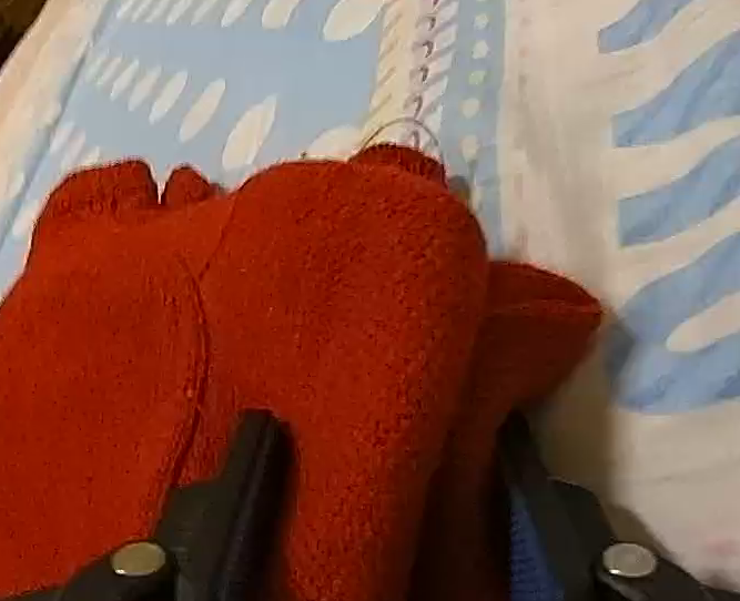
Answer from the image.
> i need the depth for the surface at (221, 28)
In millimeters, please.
309
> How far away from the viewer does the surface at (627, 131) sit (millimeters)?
128
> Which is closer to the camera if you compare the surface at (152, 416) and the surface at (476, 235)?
surface at (476, 235)
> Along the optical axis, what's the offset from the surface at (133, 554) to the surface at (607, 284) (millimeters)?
39
